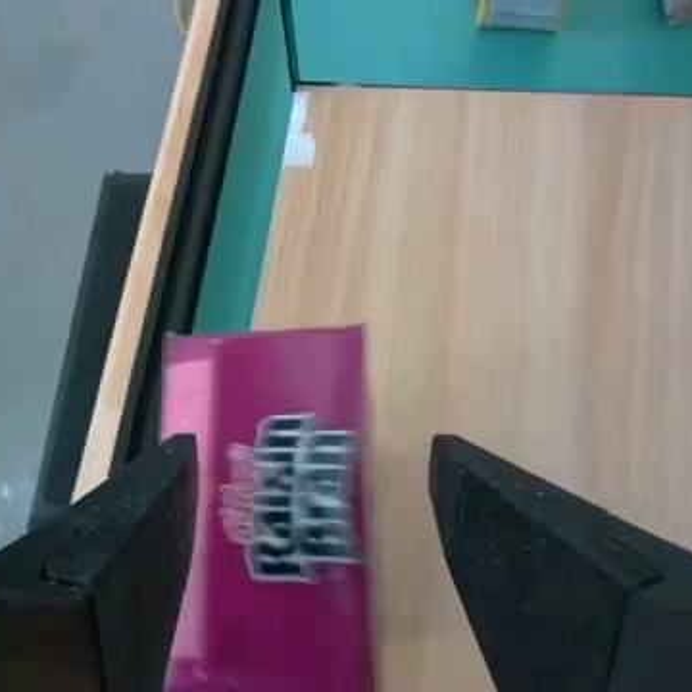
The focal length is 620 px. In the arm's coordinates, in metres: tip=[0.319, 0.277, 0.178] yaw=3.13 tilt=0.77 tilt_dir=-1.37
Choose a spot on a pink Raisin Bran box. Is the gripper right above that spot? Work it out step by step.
Pink Raisin Bran box: pixel (264, 391)
Spot straight below the gripper: (319, 464)
Error right in the picture ≈ -0.010 m
Error up in the picture ≈ 0.015 m
Picture right, in the arm's axes = (cos(yaw), sin(yaw)) = (cos(3.13), sin(3.13)) = (-1.000, 0.012)
Picture up, in the arm's axes = (-sin(yaw), cos(yaw)) = (-0.012, -1.000)
Move = error right × picture right + error up × picture up = -0.010 × (-1.000, 0.012) + 0.015 × (-0.012, -1.000) = (0.010, -0.015) m
New position = tip + move = (0.319, 0.277) + (0.010, -0.015) = (0.329, 0.262) m
Length of the move = √(0.010² + (-0.015)²) = 0.018 m
Lined up (within 0.02 m)? 0.018 < 0.02, so yes
